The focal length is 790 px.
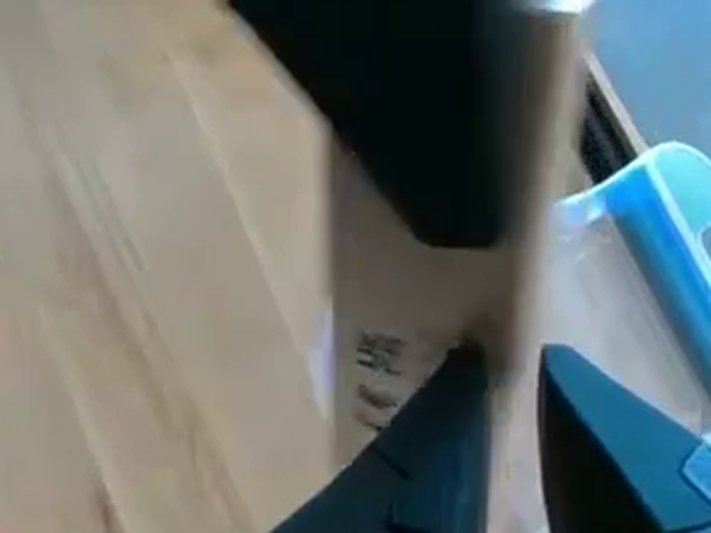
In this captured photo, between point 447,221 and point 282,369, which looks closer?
point 447,221

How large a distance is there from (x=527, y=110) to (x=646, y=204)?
12.97 inches

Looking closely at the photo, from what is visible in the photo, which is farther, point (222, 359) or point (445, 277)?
point (222, 359)

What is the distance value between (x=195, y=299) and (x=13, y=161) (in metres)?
0.098

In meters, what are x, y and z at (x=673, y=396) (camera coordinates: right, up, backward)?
(0.165, -0.067, -0.394)

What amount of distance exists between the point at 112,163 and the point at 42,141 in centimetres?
3.0

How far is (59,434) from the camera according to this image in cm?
32.5

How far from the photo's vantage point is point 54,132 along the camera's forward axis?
0.366 m

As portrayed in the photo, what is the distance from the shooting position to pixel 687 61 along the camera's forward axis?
172.3cm

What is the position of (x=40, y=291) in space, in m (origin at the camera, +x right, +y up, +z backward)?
(-0.129, -0.010, -0.342)

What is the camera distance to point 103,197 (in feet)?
1.183

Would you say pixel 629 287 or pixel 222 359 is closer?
pixel 222 359

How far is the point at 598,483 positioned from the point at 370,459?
2.2cm

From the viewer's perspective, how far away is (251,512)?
0.332 m

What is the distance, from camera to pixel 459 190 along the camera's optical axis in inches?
3.80

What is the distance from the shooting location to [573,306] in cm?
40.0

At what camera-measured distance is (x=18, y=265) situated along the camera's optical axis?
34.3 centimetres

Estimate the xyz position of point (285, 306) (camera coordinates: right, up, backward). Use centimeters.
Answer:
(-3.0, -1.8, -36.4)

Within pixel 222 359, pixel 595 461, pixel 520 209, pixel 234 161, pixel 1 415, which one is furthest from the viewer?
pixel 234 161

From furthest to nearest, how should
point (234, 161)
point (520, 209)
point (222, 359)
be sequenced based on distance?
point (234, 161) → point (222, 359) → point (520, 209)

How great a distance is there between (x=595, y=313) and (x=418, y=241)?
1.051 ft

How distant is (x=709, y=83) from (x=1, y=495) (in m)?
1.766

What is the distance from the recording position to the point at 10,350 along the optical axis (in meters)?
0.331
